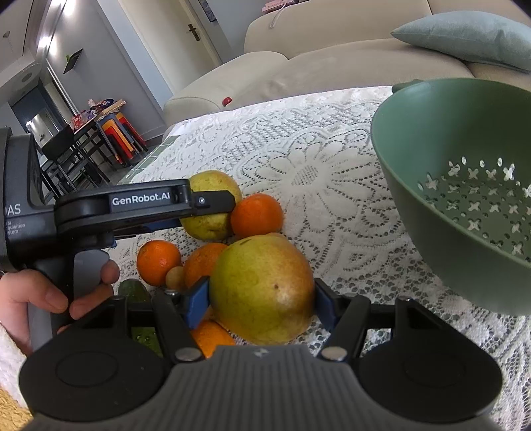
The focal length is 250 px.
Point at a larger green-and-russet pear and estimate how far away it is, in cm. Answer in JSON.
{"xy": [262, 288], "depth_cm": 11.9}
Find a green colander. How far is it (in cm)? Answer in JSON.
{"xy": [465, 186], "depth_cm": 16.2}
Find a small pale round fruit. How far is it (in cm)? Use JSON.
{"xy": [175, 277], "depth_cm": 19.6}
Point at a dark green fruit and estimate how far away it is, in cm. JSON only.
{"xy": [133, 292], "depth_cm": 19.4}
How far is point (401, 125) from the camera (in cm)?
15.3
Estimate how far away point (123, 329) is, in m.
0.06
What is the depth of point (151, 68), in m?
1.87
